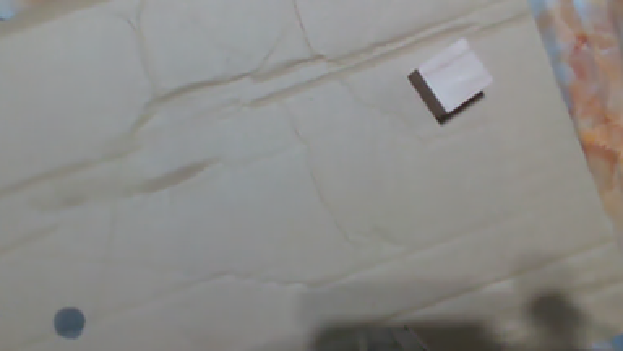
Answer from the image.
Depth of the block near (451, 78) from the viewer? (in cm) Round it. I'd estimate 40 centimetres.
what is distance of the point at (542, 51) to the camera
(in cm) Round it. The camera is 43 centimetres from the point at (542, 51).
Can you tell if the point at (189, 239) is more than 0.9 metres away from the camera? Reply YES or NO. NO
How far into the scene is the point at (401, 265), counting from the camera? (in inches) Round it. 17 inches, roughly.
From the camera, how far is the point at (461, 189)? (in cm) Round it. Approximately 43 centimetres.
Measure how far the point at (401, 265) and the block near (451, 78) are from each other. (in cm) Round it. It's about 11 centimetres.
